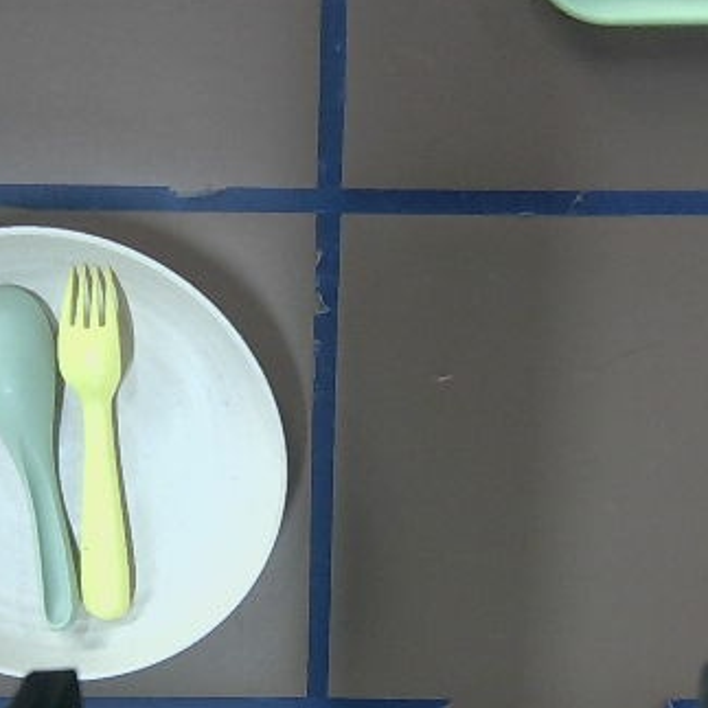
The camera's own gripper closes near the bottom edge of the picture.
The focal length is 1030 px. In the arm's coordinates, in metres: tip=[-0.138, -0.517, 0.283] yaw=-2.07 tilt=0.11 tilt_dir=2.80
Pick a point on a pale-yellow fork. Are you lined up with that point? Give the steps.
Pale-yellow fork: at (101, 465)
Where the gripper would land: (343, 324)
Error right in the image ~ -0.102 m
Error up in the image ~ -0.056 m
Image right, in the arm's axes = (cos(yaw), sin(yaw)) = (cos(-2.07), sin(-2.07)) = (-0.479, -0.878)
Image up, in the arm's axes = (-sin(yaw), cos(yaw)) = (0.878, -0.479)
Move = error right * image right + error up * image up = -0.102 * (-0.479, -0.878) + (-0.056) * (0.878, -0.479) = (0.000, 0.116) m
New position = tip + move = (-0.138, -0.517) + (0.000, 0.116) = (-0.138, -0.401) m
Length of the move = sqrt(0.000**2 + 0.116**2) = 0.116 m
Lined up (within 0.02 m)? 0.116 >= 0.02, so no
